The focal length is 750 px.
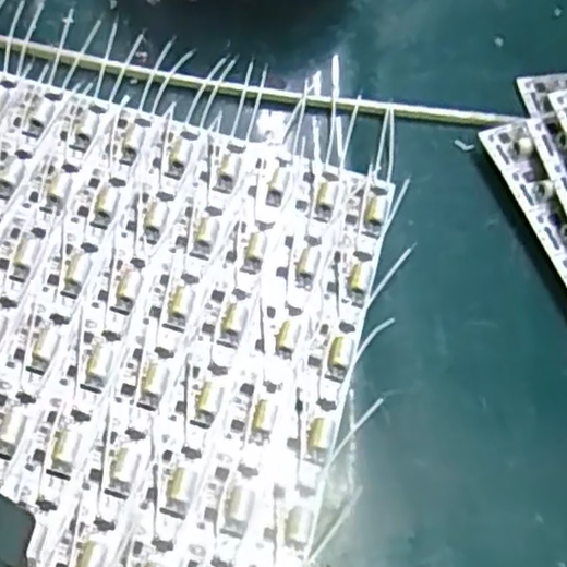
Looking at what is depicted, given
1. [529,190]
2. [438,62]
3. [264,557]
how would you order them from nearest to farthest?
1. [264,557]
2. [529,190]
3. [438,62]

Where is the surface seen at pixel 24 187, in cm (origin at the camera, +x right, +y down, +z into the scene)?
(-11.3, -4.2, 31.6)

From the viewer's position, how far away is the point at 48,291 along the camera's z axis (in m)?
0.30

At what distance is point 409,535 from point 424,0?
0.894 feet

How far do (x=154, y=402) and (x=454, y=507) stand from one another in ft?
0.39

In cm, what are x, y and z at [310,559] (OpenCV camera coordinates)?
(0.9, 9.9, 27.4)

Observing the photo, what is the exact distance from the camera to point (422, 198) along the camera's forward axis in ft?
1.15

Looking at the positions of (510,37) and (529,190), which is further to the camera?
(510,37)

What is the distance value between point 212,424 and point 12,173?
14.0cm

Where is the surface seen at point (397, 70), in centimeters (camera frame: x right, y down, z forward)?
(5.5, -10.5, 38.3)

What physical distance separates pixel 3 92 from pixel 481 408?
24.9 centimetres

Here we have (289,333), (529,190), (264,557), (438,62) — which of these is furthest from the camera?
(438,62)

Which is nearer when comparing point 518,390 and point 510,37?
point 518,390

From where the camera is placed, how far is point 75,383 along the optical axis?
0.28 m

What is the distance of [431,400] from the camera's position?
0.31 m

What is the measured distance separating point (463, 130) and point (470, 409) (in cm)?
13.7

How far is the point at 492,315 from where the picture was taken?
0.33m

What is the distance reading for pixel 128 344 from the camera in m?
0.29

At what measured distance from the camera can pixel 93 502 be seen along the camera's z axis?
0.882 ft

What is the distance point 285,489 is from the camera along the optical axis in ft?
0.93

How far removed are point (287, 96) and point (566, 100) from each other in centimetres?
12.1

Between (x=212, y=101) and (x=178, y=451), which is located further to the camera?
(x=212, y=101)

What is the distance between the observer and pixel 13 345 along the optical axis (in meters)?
0.28
